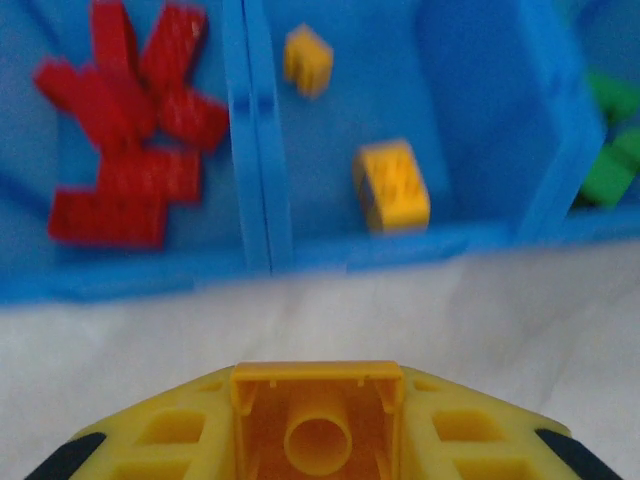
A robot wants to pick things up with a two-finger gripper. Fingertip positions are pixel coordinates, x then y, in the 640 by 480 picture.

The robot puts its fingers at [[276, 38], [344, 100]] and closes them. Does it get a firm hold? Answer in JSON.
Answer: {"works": true}

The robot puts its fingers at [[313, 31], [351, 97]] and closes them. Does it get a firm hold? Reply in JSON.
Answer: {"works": false, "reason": "slips"}

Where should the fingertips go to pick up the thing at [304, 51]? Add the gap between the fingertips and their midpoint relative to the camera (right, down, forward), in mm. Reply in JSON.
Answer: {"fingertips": [[281, 54], [331, 90]], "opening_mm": 48, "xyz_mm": [-6, -128, 296]}

